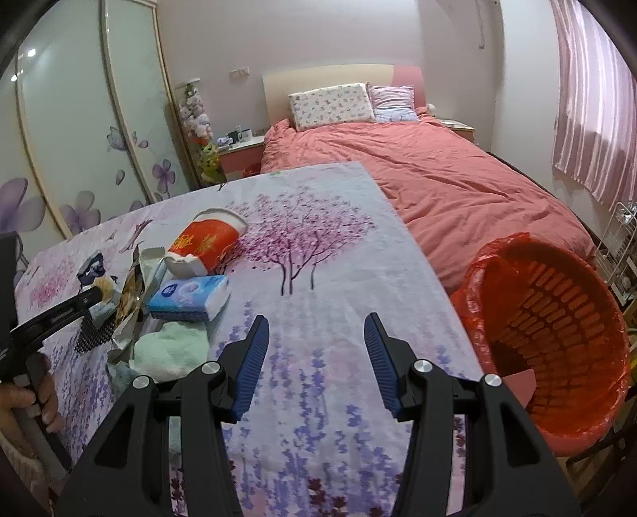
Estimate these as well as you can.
Q: how much deeper in the frame is the surface at (411, 123) than the surface at (301, 338)
Reply in plain English.
A: How much farther the surface at (411, 123) is than the surface at (301, 338) from the camera: 58.5 in.
Q: Is the surface at (321, 195) located more distant from the camera compared to the surface at (333, 67)? True or false?
A: false
Q: Is the surface at (360, 411) nearer the camera than the surface at (230, 115) is? True or false?
A: true
Q: what is distance of the surface at (368, 305) to the camera
Reply in plain English.
A: The surface at (368, 305) lies at roughly 7.8 in from the camera.
Q: The surface at (360, 411) from the surface at (411, 123), distance? Reply in plain English.
A: A string stretched from the surface at (360, 411) to the surface at (411, 123) would measure 82.0 in.
Q: Please determine how far apart the surface at (301, 338) and the surface at (333, 67) are. Reply in plain English.
A: Between the surface at (301, 338) and the surface at (333, 67), the distance is 87.1 in.
